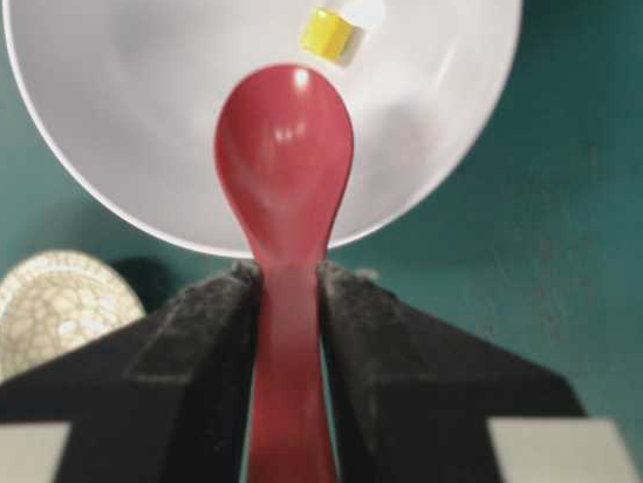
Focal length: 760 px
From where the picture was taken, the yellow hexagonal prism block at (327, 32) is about 0.252 m away.
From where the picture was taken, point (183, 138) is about 0.262 m away.
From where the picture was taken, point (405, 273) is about 0.288 m away.
